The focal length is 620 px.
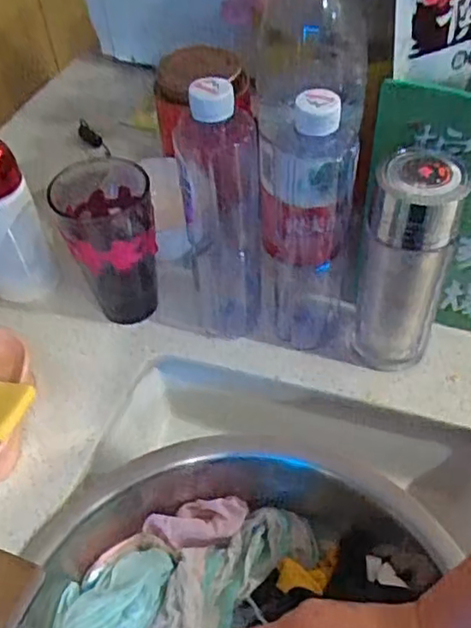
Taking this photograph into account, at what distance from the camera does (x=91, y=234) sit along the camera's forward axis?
1.735 ft

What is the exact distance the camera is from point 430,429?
54.1 centimetres

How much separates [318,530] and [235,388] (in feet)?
0.51

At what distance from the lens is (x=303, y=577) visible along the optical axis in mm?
489

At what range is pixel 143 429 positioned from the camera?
609mm

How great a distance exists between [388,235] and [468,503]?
26.4cm

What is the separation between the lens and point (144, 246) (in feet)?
1.86

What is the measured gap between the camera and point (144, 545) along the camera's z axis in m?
0.51

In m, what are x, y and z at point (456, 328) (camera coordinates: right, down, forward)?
(0.213, 0.014, 0.593)

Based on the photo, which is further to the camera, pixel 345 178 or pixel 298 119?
pixel 345 178

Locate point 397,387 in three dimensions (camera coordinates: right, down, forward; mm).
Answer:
(146, 66, 551)

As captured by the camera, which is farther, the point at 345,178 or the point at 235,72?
the point at 235,72

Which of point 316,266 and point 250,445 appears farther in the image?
point 316,266

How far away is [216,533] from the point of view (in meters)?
0.51

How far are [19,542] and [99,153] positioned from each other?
519 millimetres

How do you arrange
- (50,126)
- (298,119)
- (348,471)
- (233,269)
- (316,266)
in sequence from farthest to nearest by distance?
(50,126), (316,266), (233,269), (348,471), (298,119)

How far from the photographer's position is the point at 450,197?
0.44 m

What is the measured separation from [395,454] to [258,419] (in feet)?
0.45

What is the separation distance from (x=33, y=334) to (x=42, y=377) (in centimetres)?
5.5

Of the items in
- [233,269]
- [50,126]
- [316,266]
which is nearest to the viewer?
[233,269]

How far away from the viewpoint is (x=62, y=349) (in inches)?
23.75

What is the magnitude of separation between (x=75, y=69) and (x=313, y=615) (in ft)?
2.71

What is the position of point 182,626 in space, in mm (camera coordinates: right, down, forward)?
(-41, 240, 454)
